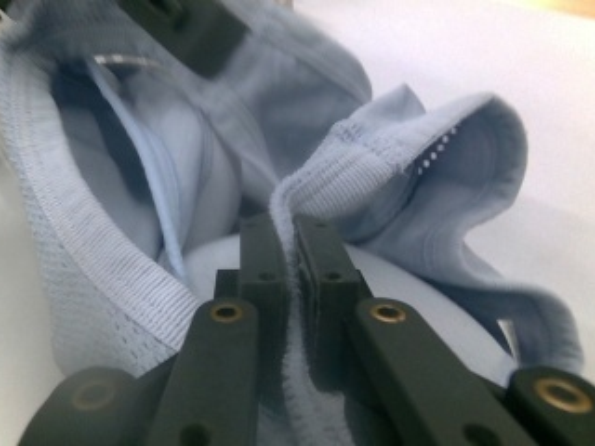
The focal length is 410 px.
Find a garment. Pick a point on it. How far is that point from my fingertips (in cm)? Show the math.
Where the fingertips would meet: at (280, 246), depth: about 11.2 cm
Garment: at (151, 147), depth: about 13.6 cm
Forward = object depth - fingertip depth = 13.6 - 11.2 = 2.4 cm
Right of the fingertips: about -4.2 cm
Down from the fingertips: about -3.2 cm
Total distance = sqrt(forward^2 + right^2 + down^2) = sqrt(2.4^2 + (-4.2)^2 + (-3.2)^2) = 5.8 cm
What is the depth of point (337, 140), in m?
0.136
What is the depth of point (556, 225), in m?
0.197
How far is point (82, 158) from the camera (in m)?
0.140
